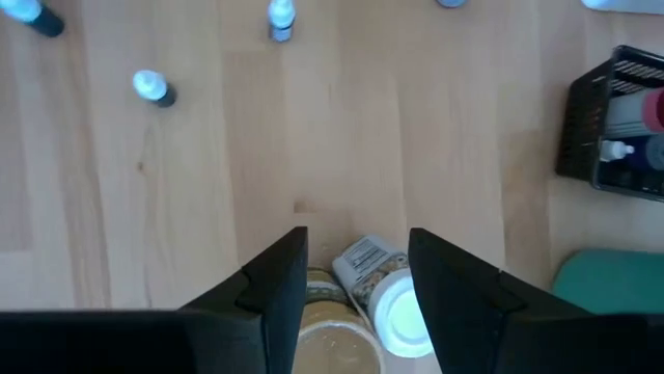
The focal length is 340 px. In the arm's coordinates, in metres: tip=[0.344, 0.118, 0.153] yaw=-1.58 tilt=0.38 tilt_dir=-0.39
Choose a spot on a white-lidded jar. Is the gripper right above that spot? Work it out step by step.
White-lidded jar: pixel (371, 269)
Where the gripper would land: (313, 206)
Error right in the picture ≈ 0.029 m
Error up in the picture ≈ -0.035 m
Picture right, in the arm's axes = (cos(yaw), sin(yaw)) = (cos(-1.58), sin(-1.58)) = (-0.009, -1.000)
Picture up, in the arm's axes = (-sin(yaw), cos(yaw)) = (1.000, -0.009)
Move = error right * picture right + error up * picture up = 0.029 * (-0.009, -1.000) + (-0.035) * (1.000, -0.009) = (-0.035, -0.029) m
New position = tip + move = (0.344, 0.118) + (-0.035, -0.029) = (0.309, 0.089) m
Distance to move = sqrt((-0.035)^2 + (-0.029)^2) = 0.045 m
Lined up (within 0.02 m)? 0.045 >= 0.02, so no
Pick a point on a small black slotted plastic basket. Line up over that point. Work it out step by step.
Small black slotted plastic basket: pixel (630, 73)
Where the gripper would land: (313, 206)
Error right in the picture ≈ 0.264 m
Error up in the picture ≈ 0.112 m
Picture right, in the arm's axes = (cos(yaw), sin(yaw)) = (cos(-1.58), sin(-1.58)) = (-0.009, -1.000)
Picture up, in the arm's axes = (-sin(yaw), cos(yaw)) = (1.000, -0.009)
Move = error right * picture right + error up * picture up = 0.264 * (-0.009, -1.000) + 0.112 * (1.000, -0.009) = (0.110, -0.265) m
New position = tip + move = (0.344, 0.118) + (0.110, -0.265) = (0.454, -0.147) m
Distance to move = sqrt(0.110^2 + (-0.265)^2) = 0.287 m
Already lined up (within 0.02 m)? 0.287 >= 0.02, so no
